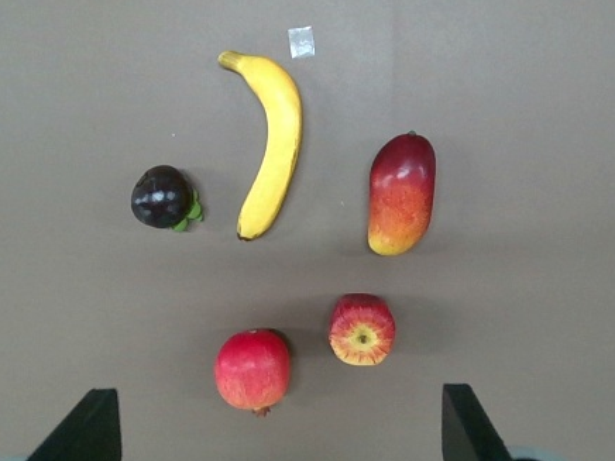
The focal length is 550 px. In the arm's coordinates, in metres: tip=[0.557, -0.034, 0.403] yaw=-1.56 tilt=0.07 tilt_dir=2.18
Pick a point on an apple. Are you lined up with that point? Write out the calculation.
Apple: at (363, 326)
Spot straight below the gripper: (332, 201)
Error right in the picture ≈ 0.030 m
Error up in the picture ≈ -0.112 m
Picture right, in the arm's axes = (cos(yaw), sin(yaw)) = (cos(-1.56), sin(-1.56)) = (0.011, -1.000)
Picture up, in the arm's axes = (-sin(yaw), cos(yaw)) = (1.000, 0.011)
Move = error right × picture right + error up × picture up = 0.030 × (0.011, -1.000) + (-0.112) × (1.000, 0.011) = (-0.112, -0.031) m
Goal = tip + move = (0.557, -0.034) + (-0.112, -0.031) = (0.445, -0.065) m
Length of the move = √((-0.112)² + (-0.031)²) = 0.116 m
Lined up (within 0.02 m)? 0.116 ≥ 0.02, so no
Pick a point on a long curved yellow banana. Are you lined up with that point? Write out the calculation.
Long curved yellow banana: at (263, 74)
Spot straight below the gripper: (332, 201)
Error right in the picture ≈ -0.064 m
Error up in the picture ≈ 0.130 m
Picture right, in the arm's axes = (cos(yaw), sin(yaw)) = (cos(-1.56), sin(-1.56)) = (0.011, -1.000)
Picture up, in the arm's axes = (-sin(yaw), cos(yaw)) = (1.000, 0.011)
Move = error right × picture right + error up × picture up = -0.064 × (0.011, -1.000) + 0.130 × (1.000, 0.011) = (0.129, 0.065) m
Goal = tip + move = (0.557, -0.034) + (0.129, 0.065) = (0.686, 0.031) m
Length of the move = √(0.129² + 0.065²) = 0.144 m
Lined up (within 0.02 m)? 0.144 ≥ 0.02, so no
